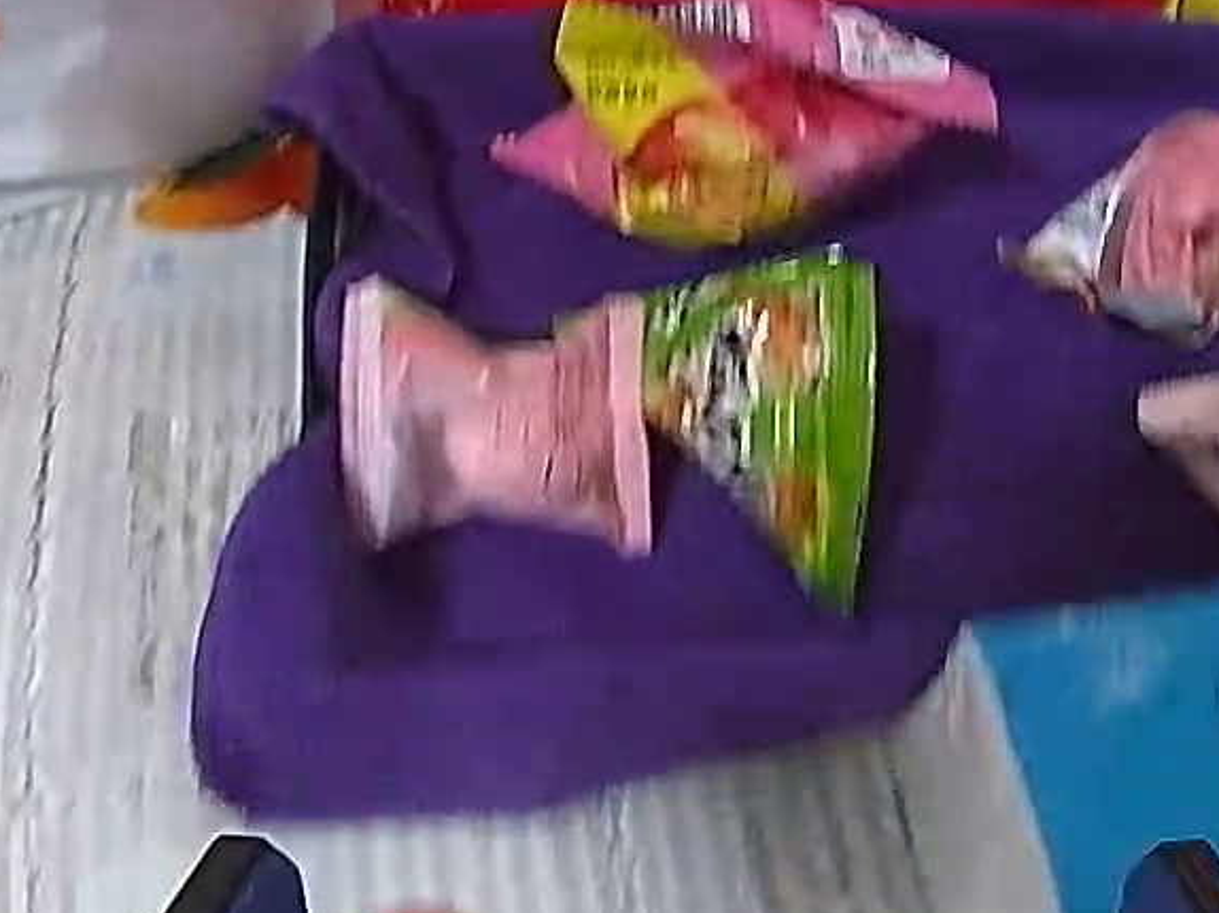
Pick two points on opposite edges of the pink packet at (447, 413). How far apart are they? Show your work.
Actual size ~ 6.5 cm
Endpoints: (339, 410), (642, 420)
Size in the image = sqrt((642 - 339)**2 + (420 - 410)**2) = 303 px
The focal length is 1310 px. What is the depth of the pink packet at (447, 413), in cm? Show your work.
Depth = focal length * actual size / size in the image = 1310 * 6.5 / 303 = 28.1 cm
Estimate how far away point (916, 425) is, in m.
0.31
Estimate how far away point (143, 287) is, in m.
0.32
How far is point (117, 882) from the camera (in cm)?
23.6
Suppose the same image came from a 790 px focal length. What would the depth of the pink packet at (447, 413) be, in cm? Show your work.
Depth = focal length * actual size / size in the image = 790 * 6.5 / 303 = 16.9 cm
